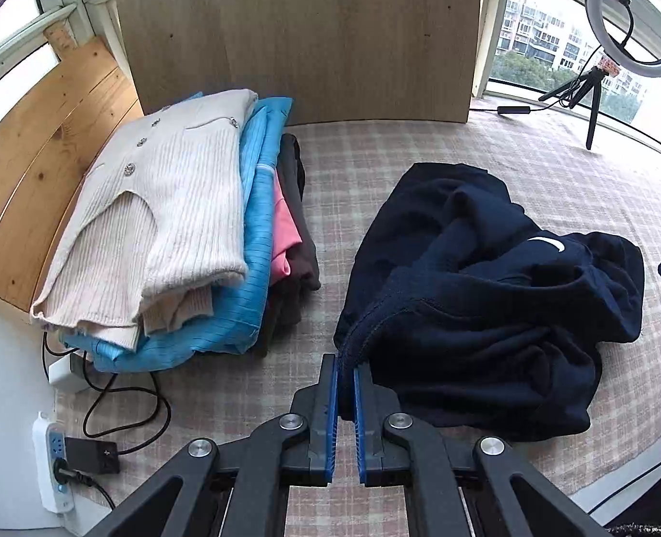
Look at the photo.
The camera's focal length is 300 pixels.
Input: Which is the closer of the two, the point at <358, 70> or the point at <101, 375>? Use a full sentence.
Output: Between the point at <358, 70> and the point at <101, 375>, the lens is nearest to the point at <101, 375>.
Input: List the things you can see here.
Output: Folded clothes, crumpled navy garment, gripper, power strip, cables, wooden boards, small tripod, windows
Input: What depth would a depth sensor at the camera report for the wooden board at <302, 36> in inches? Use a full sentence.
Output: By my estimate, the wooden board at <302, 36> is 13.7 in from the camera.
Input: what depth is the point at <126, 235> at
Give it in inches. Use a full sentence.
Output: The photo places the point at <126, 235> at a depth of 8.2 in.
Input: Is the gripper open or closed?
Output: The gripper is nearly closed, with a narrow gap between its fingers.
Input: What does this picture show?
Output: A black two-fingered gripper is over a checked cloth surface, with a stack of folded clothes on the left and a crumpled dark navy garment on the right.
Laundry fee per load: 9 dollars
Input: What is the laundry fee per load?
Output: 9 dollars
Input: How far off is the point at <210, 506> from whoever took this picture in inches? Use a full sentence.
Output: Relative to the camera, the point at <210, 506> sits at a depth of 2.0 in.
